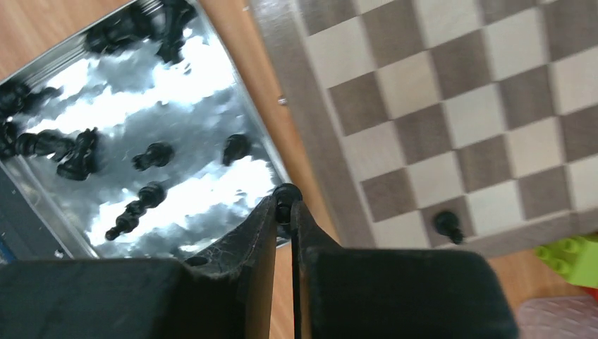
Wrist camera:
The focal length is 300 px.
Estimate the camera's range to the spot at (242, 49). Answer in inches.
Approx. 8in

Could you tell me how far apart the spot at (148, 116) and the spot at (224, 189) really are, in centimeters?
Approx. 7cm

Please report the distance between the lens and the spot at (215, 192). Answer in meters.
Approx. 0.22m

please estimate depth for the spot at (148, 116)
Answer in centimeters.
Approx. 21cm

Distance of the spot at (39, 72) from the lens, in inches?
Approx. 8in

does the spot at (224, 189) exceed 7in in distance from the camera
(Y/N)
Y

